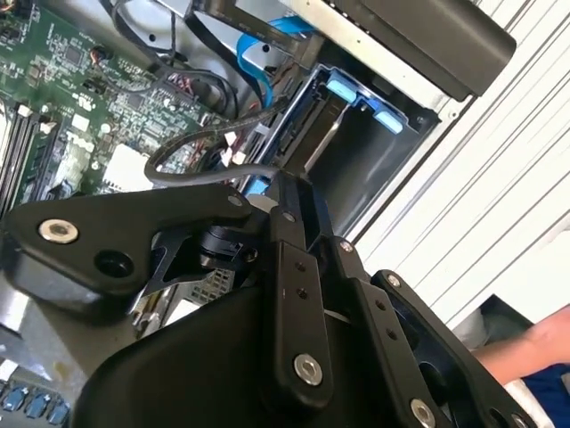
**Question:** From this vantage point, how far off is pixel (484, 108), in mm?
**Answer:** Approximately 338 mm

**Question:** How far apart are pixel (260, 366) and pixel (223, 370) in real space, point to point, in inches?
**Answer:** Approximately 0.3 in

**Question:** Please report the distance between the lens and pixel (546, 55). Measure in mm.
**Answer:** Approximately 315 mm

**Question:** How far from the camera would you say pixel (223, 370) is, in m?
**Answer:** Approximately 0.066 m

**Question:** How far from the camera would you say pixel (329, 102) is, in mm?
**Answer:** Approximately 191 mm

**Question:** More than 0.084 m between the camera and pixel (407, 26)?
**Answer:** Yes

